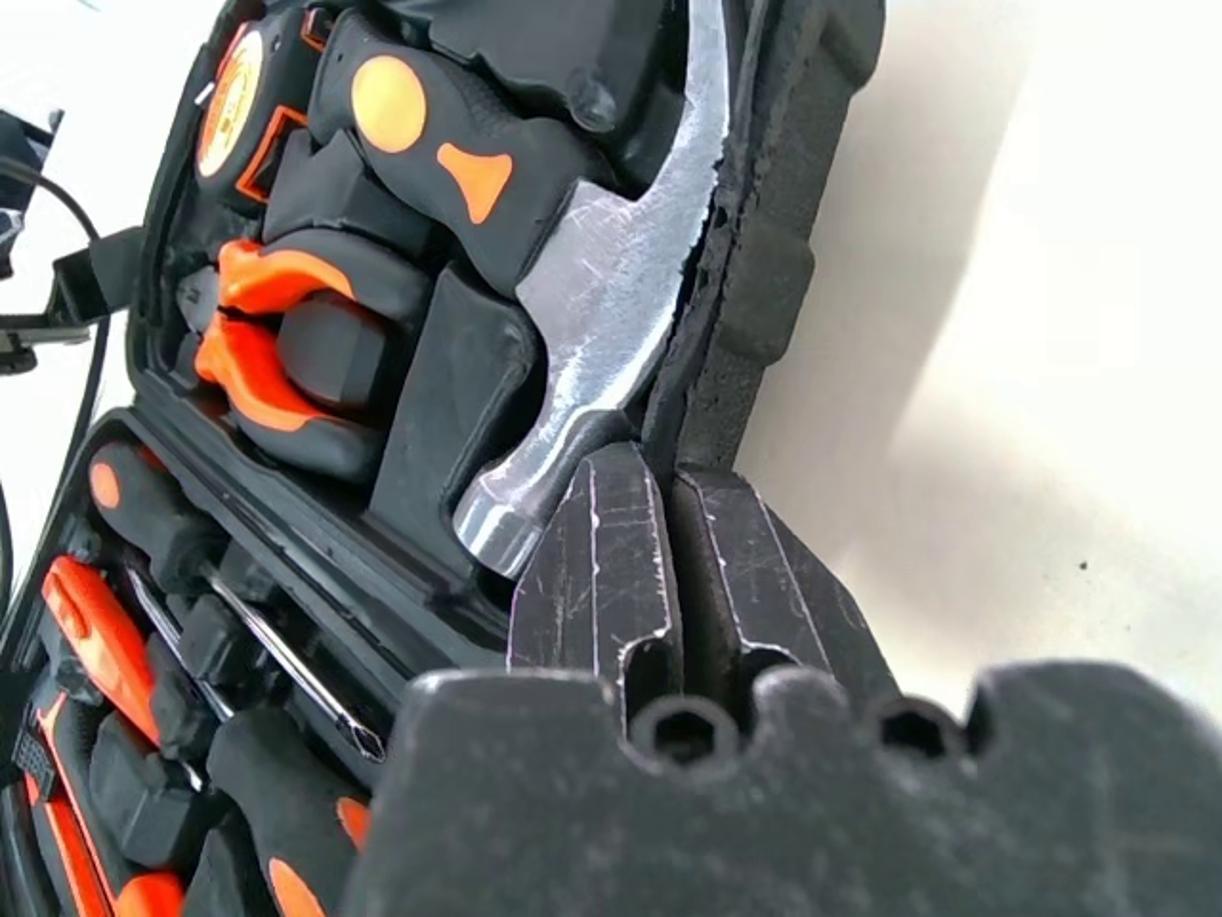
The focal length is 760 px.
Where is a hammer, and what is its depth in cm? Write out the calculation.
Location: (602, 318)
Opposite edges: (468, 550), (727, 60)
Apparent size = sqrt((727 - 468)^2 + (550 - 60)^2) = 554 px
Physical size ≈ 7.9 cm
Depth = focal length * physical size / apparent size = 760 * 7.9 / 554 = 10.8 cm
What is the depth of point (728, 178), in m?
0.095
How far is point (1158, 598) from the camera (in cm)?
9.7
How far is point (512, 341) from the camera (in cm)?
13.4
